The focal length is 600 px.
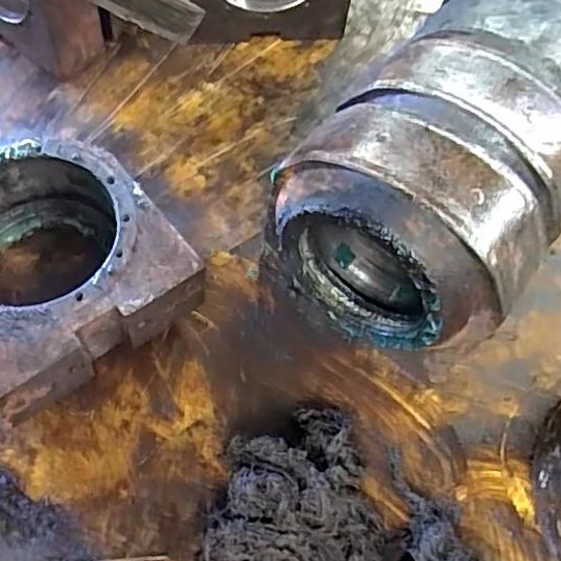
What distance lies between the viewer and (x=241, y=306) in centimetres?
66.5

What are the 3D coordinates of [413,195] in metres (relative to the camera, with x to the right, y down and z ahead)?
(0.098, -0.063, 0.456)

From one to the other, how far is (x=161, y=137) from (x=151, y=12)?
10.61 inches

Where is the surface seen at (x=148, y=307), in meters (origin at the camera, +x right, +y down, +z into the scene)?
(-0.124, 0.026, 0.548)

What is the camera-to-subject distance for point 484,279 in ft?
1.515

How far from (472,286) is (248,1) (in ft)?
1.881

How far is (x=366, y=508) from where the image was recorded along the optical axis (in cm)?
55.3

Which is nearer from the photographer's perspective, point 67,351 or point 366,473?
point 67,351

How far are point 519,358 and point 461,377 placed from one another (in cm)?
7.1

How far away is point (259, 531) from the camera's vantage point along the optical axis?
19.82 inches

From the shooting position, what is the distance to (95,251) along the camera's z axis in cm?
68.2

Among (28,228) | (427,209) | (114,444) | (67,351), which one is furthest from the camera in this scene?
(28,228)

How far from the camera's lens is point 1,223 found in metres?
0.648

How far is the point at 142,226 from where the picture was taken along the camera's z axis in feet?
1.910

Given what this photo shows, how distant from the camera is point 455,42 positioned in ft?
1.815

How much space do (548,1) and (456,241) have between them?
0.902 feet

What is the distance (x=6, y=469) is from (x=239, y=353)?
10.17 inches

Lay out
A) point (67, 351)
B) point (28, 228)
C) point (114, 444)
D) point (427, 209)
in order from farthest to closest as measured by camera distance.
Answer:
point (28, 228) → point (114, 444) → point (67, 351) → point (427, 209)

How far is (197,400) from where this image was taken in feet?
1.988

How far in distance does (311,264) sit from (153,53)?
44.9 cm

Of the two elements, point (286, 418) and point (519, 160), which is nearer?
point (519, 160)

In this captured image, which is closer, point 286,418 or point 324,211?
point 324,211

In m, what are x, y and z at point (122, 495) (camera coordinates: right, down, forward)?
(-0.150, 0.204, 0.549)
